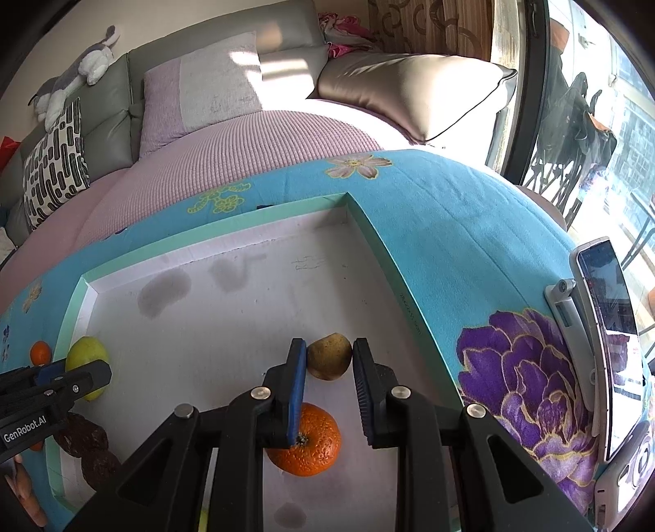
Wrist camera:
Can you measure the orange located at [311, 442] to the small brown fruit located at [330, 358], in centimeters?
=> ~4.3 centimetres
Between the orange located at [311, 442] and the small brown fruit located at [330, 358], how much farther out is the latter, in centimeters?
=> ~3.0 centimetres
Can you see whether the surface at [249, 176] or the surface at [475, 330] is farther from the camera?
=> the surface at [249, 176]
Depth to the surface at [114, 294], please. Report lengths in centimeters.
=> ~18.9 centimetres
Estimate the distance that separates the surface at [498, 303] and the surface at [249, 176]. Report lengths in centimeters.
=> ~30.6 centimetres
